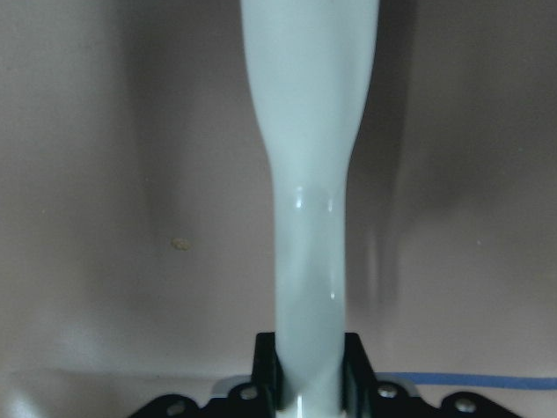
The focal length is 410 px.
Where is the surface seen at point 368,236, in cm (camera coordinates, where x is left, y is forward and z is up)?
(-4.5, 20.6, -1.4)

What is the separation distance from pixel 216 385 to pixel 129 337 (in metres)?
0.062

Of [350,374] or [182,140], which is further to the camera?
[182,140]

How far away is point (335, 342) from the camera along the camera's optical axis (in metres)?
0.136

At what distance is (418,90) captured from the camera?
17.5 centimetres

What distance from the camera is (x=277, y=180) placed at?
135 millimetres

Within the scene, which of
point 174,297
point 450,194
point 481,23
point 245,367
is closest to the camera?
point 481,23

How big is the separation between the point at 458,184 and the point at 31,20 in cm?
20.0

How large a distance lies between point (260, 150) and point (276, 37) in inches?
2.99

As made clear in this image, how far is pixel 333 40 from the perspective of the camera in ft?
0.378

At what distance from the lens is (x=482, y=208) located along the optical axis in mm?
197

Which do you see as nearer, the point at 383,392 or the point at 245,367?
the point at 383,392

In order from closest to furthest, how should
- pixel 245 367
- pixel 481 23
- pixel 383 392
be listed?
pixel 383 392, pixel 481 23, pixel 245 367

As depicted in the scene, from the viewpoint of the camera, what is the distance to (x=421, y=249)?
208 millimetres

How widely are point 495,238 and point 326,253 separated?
0.385ft

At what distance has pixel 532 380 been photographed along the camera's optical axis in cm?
24.3

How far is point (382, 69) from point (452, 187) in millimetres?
66

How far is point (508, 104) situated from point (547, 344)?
0.145 meters

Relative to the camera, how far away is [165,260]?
21.7cm

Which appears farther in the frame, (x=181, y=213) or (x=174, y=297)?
(x=174, y=297)

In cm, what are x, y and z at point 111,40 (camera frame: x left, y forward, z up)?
(7.0, 17.1, 7.1)

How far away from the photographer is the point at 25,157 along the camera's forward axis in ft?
0.641

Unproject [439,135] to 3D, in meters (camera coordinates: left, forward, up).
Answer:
(-0.072, 0.182, 0.033)
